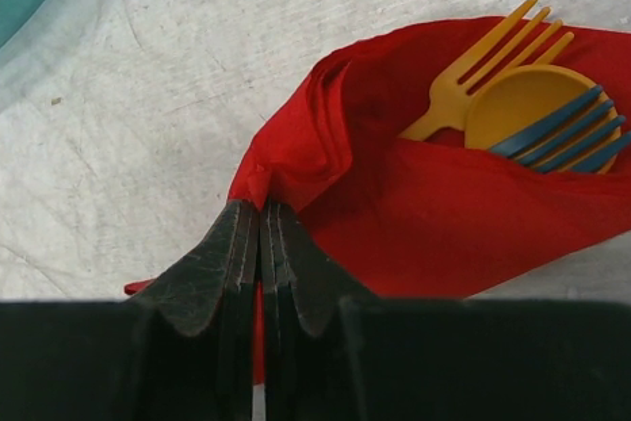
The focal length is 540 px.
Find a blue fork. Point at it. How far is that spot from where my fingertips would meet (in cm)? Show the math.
Where the fingertips would meet: pixel (250, 207), depth ≈ 14.9 cm
Blue fork: pixel (559, 129), depth ≈ 15.7 cm
Ahead = object depth - fingertip depth = 15.7 - 14.9 = 0.8 cm
Right of the fingertips ≈ 9.1 cm
Down from the fingertips ≈ -2.2 cm
Total distance = sqrt(ahead^2 + right^2 + down^2) = sqrt(0.8^2 + 9.1^2 + (-2.2)^2) = 9.4 cm
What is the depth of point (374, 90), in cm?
17.4
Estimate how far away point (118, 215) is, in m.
0.288
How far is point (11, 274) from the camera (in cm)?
35.0
